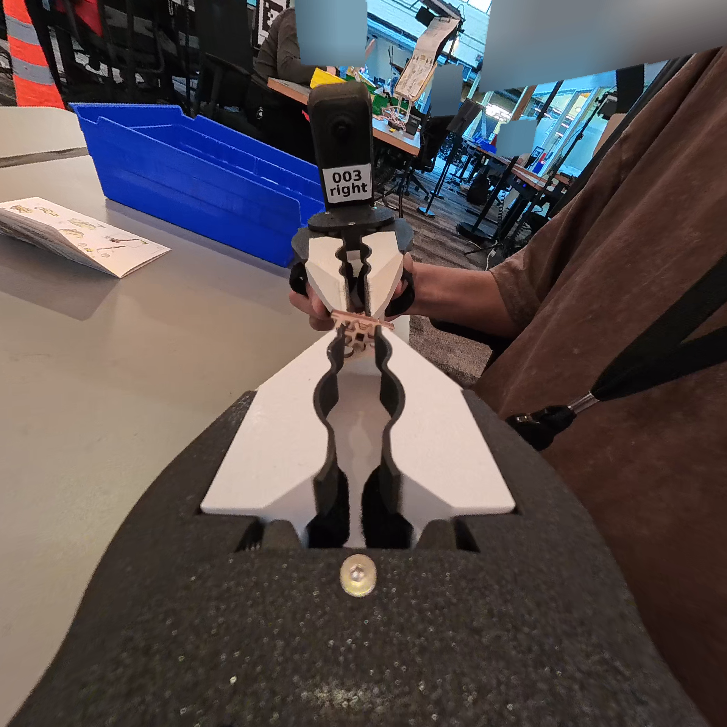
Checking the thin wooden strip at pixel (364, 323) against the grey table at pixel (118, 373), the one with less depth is the thin wooden strip.
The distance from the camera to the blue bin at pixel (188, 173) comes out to 383mm.
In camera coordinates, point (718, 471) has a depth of 154mm.
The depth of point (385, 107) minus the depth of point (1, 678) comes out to 1956mm.
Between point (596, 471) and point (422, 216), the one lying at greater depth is point (422, 216).
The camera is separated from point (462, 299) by 380mm.
